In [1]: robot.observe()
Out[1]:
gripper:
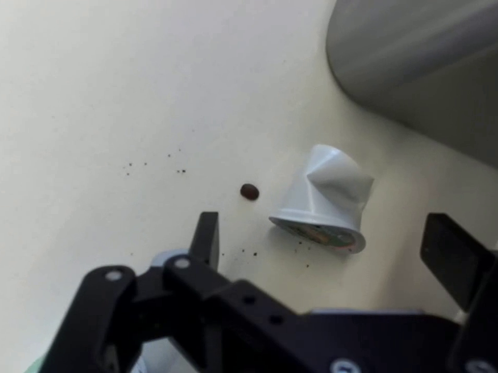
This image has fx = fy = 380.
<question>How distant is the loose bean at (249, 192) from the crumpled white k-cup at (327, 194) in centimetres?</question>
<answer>The distance is about 4.4 centimeters.</answer>
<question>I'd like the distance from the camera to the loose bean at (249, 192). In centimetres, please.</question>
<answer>The loose bean at (249, 192) sits about 20.8 centimeters away.</answer>
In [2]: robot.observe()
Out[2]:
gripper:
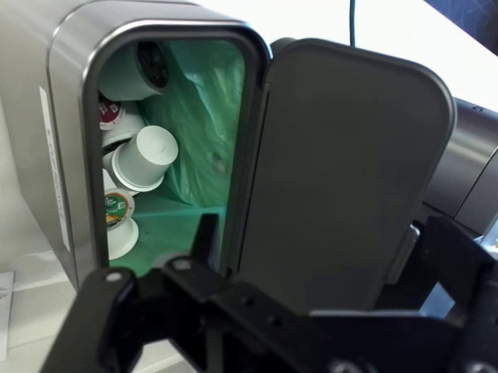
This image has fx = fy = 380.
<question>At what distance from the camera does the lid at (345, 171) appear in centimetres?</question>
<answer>Looks like 23.8 centimeters.</answer>
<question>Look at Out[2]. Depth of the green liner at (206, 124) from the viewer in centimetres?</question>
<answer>28.8 centimeters.</answer>
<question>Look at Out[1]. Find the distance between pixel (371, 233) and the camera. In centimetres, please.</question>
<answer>About 22.9 centimeters.</answer>
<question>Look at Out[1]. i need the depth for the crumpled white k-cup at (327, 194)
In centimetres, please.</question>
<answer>The depth is 18.4 centimeters.</answer>
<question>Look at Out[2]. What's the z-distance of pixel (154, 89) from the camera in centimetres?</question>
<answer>29.1 centimeters from the camera.</answer>
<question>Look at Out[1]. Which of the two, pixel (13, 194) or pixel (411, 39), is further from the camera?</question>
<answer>Pixel (13, 194) is further.</answer>
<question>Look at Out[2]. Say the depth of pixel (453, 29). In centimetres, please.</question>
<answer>Pixel (453, 29) sits about 79.8 centimeters away.</answer>
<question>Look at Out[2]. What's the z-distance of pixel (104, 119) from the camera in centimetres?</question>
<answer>Looks like 31.2 centimeters.</answer>
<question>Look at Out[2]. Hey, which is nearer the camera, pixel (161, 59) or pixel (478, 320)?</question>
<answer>Pixel (478, 320), by the look of it.</answer>
